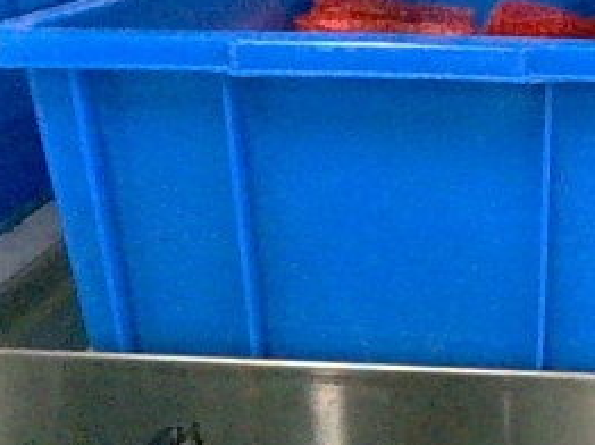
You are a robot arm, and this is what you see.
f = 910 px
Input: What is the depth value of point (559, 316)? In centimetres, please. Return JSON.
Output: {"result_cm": 40.3}
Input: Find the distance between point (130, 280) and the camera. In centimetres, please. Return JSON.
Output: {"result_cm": 45.6}
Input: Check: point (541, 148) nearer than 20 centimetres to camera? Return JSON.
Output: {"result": false}
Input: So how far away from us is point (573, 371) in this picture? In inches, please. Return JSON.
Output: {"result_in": 15.7}
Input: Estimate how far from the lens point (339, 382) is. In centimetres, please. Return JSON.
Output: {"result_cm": 42.8}
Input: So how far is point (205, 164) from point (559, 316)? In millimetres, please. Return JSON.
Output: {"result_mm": 172}
